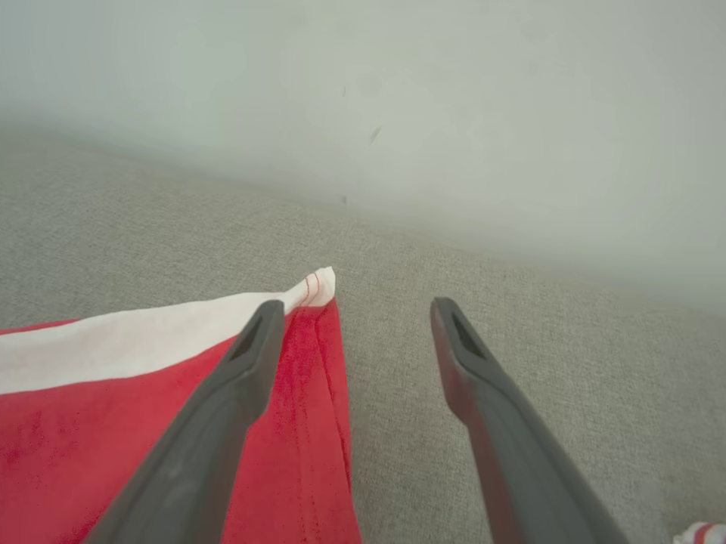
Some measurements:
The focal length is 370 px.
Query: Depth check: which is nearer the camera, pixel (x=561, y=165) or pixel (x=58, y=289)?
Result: pixel (x=58, y=289)
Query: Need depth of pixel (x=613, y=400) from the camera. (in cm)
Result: 19.1
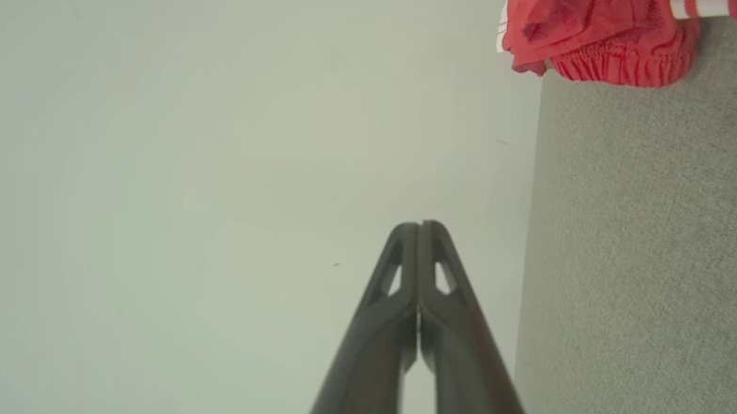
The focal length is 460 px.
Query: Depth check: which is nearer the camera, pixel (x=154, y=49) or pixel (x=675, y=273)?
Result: pixel (x=675, y=273)
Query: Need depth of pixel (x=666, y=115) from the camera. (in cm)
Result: 20.1
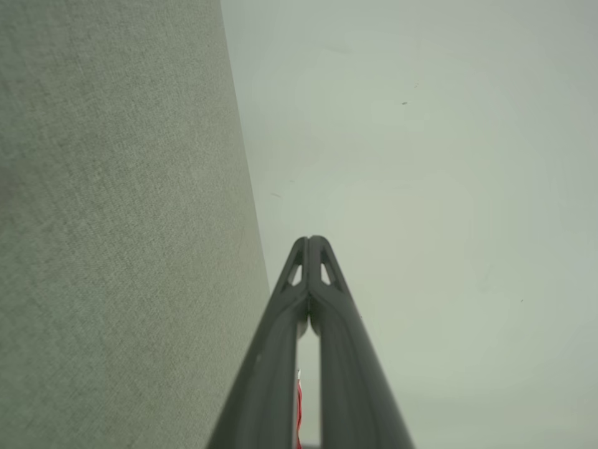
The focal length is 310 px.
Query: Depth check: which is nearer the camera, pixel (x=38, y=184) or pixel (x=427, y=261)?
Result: pixel (x=38, y=184)
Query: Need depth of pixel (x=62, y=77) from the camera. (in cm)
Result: 14.5
